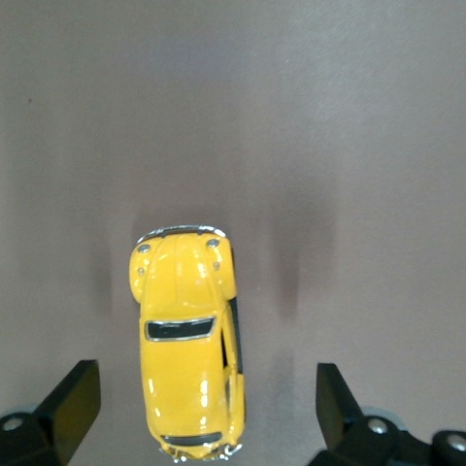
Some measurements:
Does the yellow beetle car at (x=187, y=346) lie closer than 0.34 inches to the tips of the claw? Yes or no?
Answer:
no
